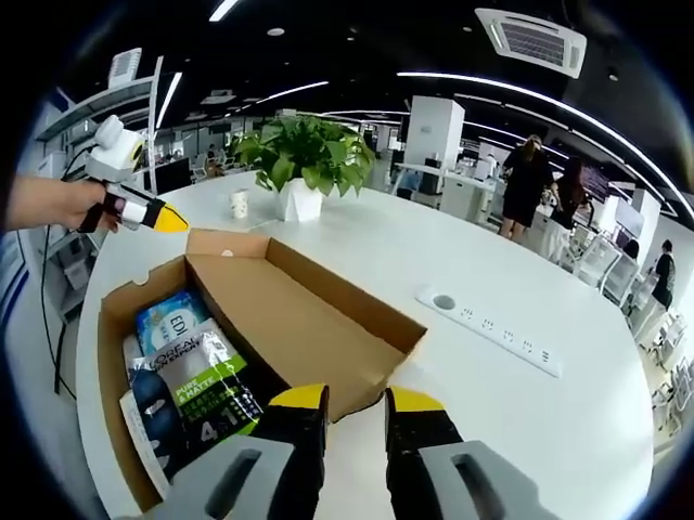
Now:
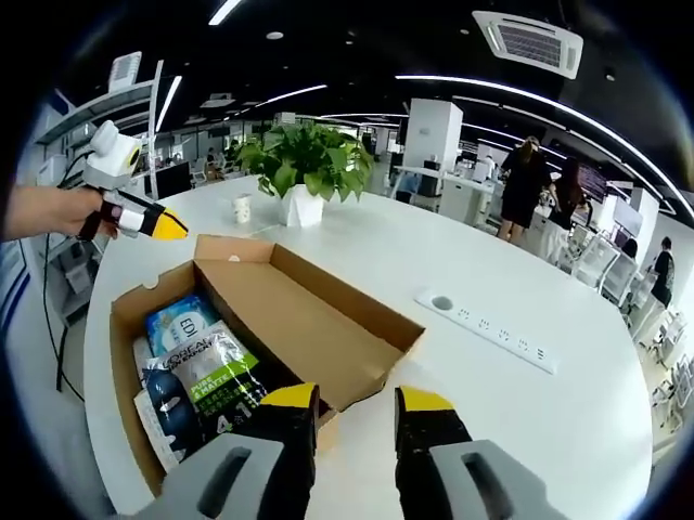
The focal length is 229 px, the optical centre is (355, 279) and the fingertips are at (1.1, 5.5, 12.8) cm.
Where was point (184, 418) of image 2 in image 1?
[168, 422]
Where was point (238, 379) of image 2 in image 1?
[225, 382]
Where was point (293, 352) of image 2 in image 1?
[286, 353]
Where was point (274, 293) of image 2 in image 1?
[268, 289]
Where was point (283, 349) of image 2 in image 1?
[272, 350]
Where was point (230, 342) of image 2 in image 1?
[218, 342]
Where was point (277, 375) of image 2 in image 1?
[264, 379]
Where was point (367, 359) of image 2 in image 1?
[364, 360]
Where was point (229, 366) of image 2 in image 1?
[216, 368]
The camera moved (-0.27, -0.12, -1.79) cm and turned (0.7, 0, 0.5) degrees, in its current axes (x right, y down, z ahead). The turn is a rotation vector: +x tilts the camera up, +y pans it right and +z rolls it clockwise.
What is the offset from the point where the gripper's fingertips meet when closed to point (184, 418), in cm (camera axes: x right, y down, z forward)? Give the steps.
In image 1: (168, 422)
Lens distortion: too large to triangulate
Depth ≈ 12.1 cm
Right of the camera ≈ -13.9 cm
Down from the camera ≈ 11.3 cm
Offset = (right, down, depth) − fingertips = (-13.9, 11.3, 12.1) − (1.1, 5.5, 12.8) = (-15.0, 5.8, -0.7) cm
Is that point where the fingertips would close? no
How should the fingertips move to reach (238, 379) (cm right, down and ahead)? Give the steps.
In image 1: (225, 382)
Lens distortion: too large to triangulate
Depth ≈ 16.6 cm
Right of the camera ≈ -10.1 cm
Down from the camera ≈ 8.7 cm
Offset = (right, down, depth) − fingertips = (-10.1, 8.7, 16.6) − (1.1, 5.5, 12.8) = (-11.2, 3.2, 3.8) cm
Is that point where the fingertips would close? no
